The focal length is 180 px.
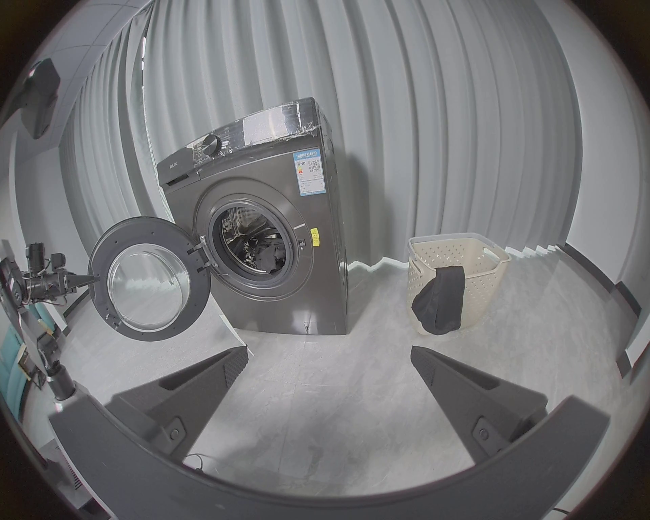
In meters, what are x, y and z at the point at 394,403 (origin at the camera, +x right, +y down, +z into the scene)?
(0.231, 0.481, 0.463)

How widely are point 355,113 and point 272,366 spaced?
1251mm

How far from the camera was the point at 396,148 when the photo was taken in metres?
0.816

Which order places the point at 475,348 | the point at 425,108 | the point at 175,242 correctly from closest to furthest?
1. the point at 175,242
2. the point at 475,348
3. the point at 425,108

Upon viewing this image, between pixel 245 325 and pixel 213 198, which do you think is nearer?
pixel 213 198

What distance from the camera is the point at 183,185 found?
45.4 cm

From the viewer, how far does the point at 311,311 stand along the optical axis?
2.180 feet

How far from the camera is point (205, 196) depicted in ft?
1.578

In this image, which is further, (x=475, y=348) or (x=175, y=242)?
(x=475, y=348)

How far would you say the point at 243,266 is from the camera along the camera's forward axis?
2.254 ft

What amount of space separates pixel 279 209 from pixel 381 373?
2.184 feet

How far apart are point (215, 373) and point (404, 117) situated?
3.597ft

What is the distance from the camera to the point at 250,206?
1.561 ft

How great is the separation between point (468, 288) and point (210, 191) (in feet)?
3.043

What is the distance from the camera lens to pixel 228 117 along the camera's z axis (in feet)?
2.554

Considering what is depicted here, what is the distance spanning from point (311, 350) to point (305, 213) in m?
0.567

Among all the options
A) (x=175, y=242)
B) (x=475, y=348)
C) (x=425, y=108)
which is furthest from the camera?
(x=425, y=108)

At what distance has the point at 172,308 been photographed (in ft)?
1.672

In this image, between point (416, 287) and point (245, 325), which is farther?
point (245, 325)

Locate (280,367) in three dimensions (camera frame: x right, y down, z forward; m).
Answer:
(-0.184, 0.445, 0.645)

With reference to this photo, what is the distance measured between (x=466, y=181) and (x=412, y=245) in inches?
24.48

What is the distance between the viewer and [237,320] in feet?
2.563

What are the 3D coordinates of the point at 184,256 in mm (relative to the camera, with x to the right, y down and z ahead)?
(-493, -10, 513)
